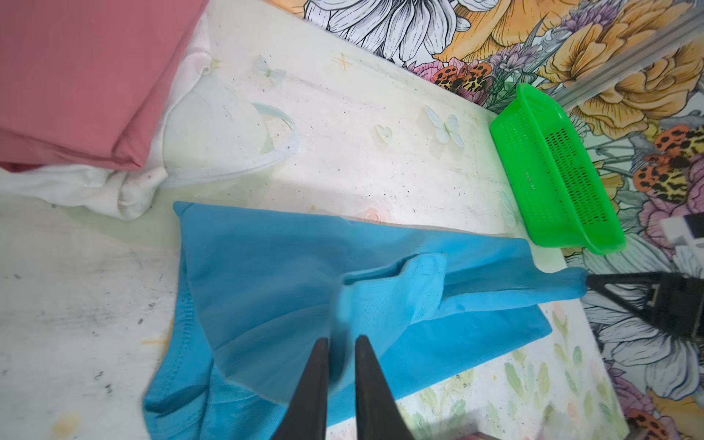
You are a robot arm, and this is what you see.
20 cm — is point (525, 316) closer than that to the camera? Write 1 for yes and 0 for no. 0
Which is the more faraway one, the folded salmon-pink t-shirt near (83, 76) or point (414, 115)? point (414, 115)
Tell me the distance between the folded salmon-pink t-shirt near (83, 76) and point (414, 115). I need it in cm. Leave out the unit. 45.0
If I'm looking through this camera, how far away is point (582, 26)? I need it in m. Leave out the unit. 0.508
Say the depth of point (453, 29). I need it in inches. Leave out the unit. 19.1
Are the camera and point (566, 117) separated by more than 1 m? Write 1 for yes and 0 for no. 0
